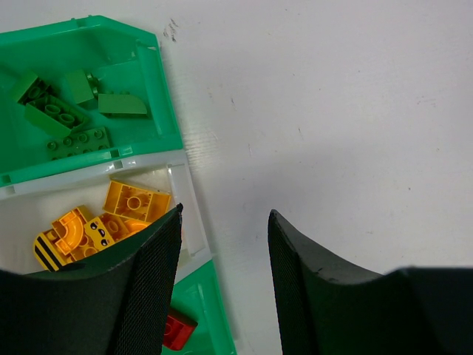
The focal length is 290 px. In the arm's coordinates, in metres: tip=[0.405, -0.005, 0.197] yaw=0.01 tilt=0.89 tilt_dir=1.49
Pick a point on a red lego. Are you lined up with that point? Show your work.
Red lego: pixel (179, 325)
Where the gripper would land if lowered straight down: (212, 195)
Gap right in the picture ≈ -0.033 m
Gap up in the picture ≈ -0.142 m
Picture right, in the arm's axes = (cos(yaw), sin(yaw)) = (cos(0.01), sin(0.01)) = (1.000, 0.010)
Picture up, in the arm's axes = (-sin(yaw), cos(yaw)) = (-0.010, 1.000)
Move = gap right × picture right + gap up × picture up = -0.033 × (1.000, 0.010) + (-0.142) × (-0.010, 1.000) = (-0.032, -0.142) m
New position = tip + move = (0.405, -0.005) + (-0.032, -0.142) = (0.373, -0.147) m
Distance to move = √((-0.032)² + (-0.142)²) = 0.146 m
Lined up (within 0.02 m)? 0.146 ≥ 0.02, so no
